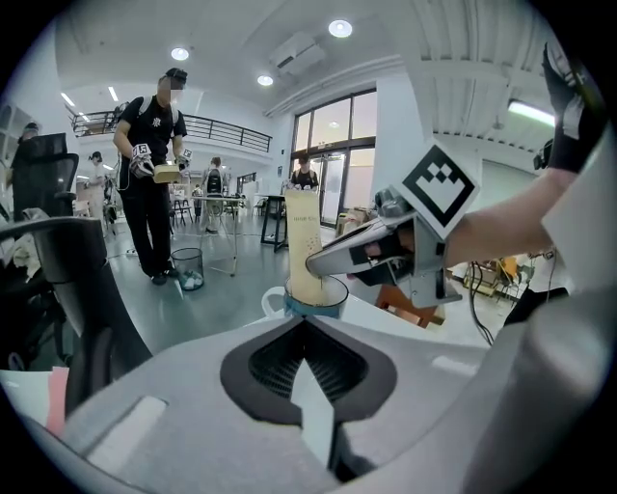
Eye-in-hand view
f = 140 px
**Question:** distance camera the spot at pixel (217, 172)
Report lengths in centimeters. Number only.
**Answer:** 211

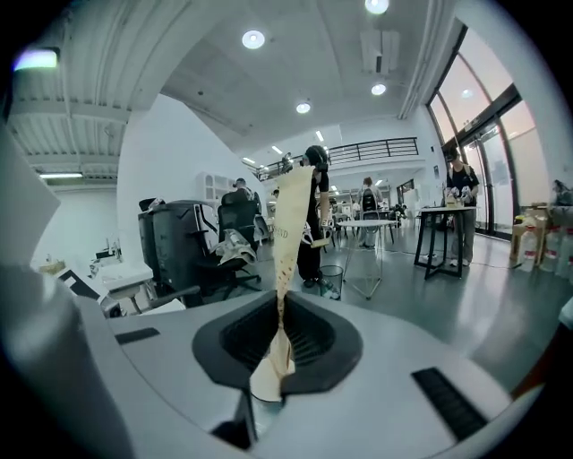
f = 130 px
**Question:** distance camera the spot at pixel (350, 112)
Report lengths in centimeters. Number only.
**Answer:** 422

